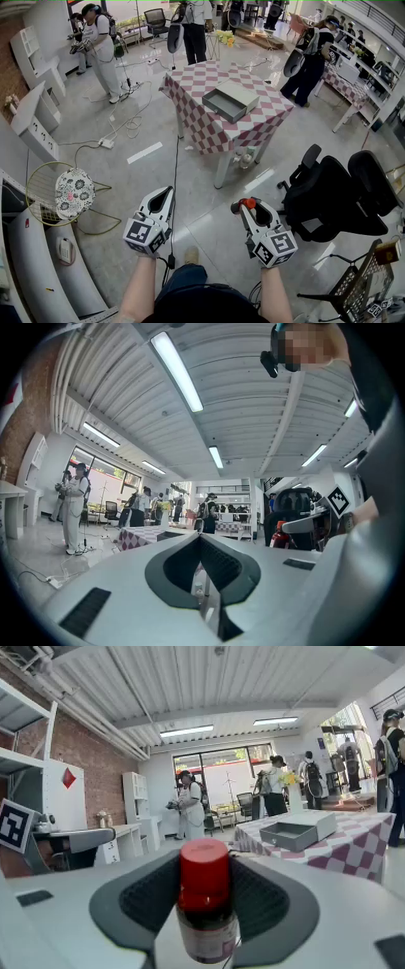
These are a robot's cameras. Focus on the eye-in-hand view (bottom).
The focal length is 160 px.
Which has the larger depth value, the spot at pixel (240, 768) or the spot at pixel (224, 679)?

spot at pixel (240, 768)

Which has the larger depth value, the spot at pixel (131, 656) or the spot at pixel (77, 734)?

spot at pixel (77, 734)

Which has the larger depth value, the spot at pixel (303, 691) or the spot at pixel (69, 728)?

spot at pixel (303, 691)

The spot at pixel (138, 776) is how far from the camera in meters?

4.03

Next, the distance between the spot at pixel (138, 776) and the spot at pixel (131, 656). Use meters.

3.06

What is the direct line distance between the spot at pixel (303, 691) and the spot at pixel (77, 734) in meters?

4.72

